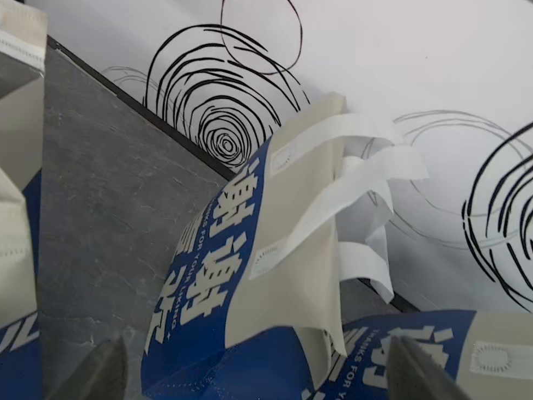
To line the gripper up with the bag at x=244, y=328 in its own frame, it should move 9 millimetres to the left and 101 millimetres down.
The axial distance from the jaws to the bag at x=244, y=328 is 88 millimetres.
